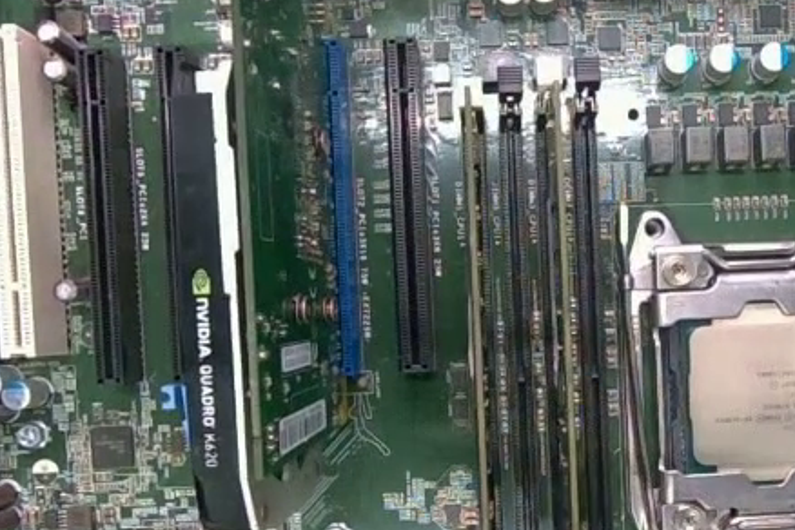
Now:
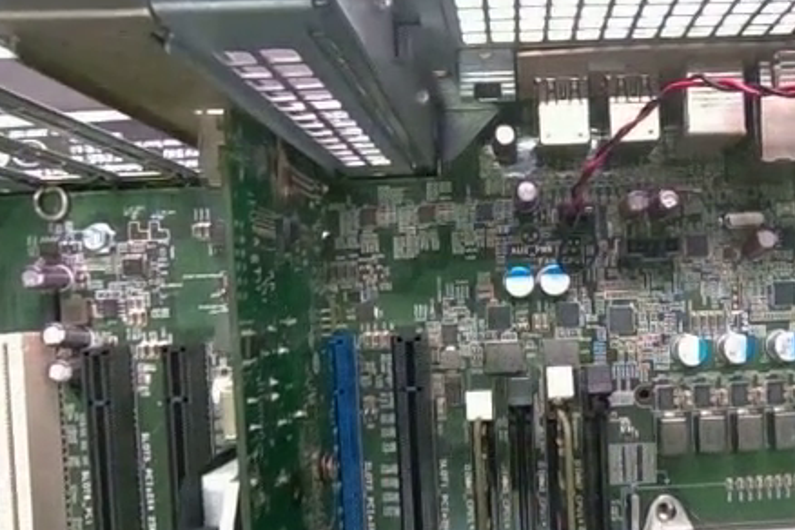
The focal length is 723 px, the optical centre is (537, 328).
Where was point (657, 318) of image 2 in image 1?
[645, 39]
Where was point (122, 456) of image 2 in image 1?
[116, 163]
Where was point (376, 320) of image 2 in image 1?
[369, 37]
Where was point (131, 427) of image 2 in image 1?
[125, 142]
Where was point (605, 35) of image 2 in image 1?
out of view
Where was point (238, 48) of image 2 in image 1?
out of view
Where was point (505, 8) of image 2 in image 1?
out of view
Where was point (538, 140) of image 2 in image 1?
out of view
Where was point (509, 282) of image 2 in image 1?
out of view
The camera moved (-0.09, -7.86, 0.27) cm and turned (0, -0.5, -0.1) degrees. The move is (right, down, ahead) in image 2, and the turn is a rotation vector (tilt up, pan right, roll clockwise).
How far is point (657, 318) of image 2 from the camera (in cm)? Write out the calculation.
Same point in image 1: (645, 39)
Lens distortion: small
Without the rotation = (645, 39) rotated by (0, 0.5, 0.1) degrees = (652, 39)
Parallax in y = 39 - 318 = -279 px
Pixels from centre = 39 - 328 = -289 px
Depth = (focal length · move down - pixels from centre · move ahead) / parallax = (723 · (-7.86) - (-289) · 0.27) / (-279) = (-5682.78 - (-78.03)) / (-279) = -5604.75 / (-279) = 20.1 cm
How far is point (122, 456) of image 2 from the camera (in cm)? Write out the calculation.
Same point in image 1: (116, 163)
Lens distortion: small
Without the rotation = (116, 163) rotated by (0, 0.5, 0.1) degrees = (125, 163)
Parallax in y = 163 - 456 = -293 px
Pixels from centre = 163 - 328 = -165 px
Depth = (focal length · move down - pixels from centre · move ahead) / parallax = (723 · (-7.86) - (-165) · 0.27) / (-293) = (-5682.78 - (-44.55)) / (-293) = -5638.23 / (-293) = 19.2 cm
